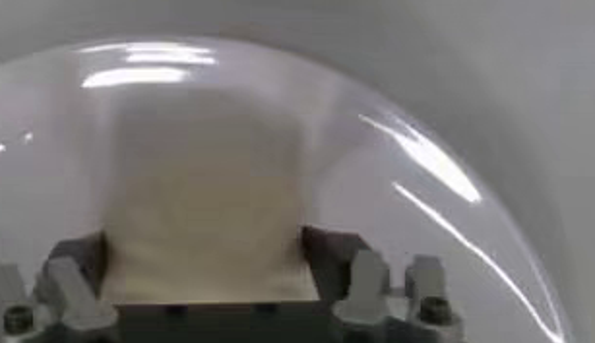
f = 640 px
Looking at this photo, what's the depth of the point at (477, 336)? roughly 10.6 inches
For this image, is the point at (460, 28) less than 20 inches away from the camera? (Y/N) Y
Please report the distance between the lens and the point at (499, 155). roughly 11.1 inches
